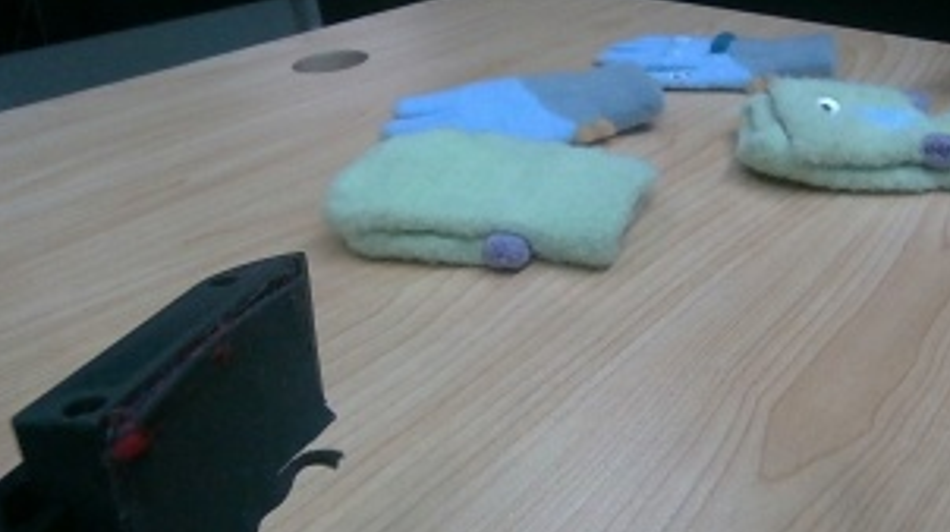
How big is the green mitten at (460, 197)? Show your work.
Real size ≈ 10.9 cm
Edges: (330, 185), (634, 214)
Size in pixels = √((634 - 330)² + (214 - 185)²) = 305 px
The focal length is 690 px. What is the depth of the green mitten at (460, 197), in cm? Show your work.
Distance = focal length × real size / size in pixels = 690 × 10.9 / 305 = 24.7 cm
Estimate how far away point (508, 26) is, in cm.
51.2
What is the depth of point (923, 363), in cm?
19.1
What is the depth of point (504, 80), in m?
0.359
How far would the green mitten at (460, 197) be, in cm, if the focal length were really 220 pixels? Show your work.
Distance = focal length × real size / size in pixels = 220 × 10.9 / 305 = 7.9 cm
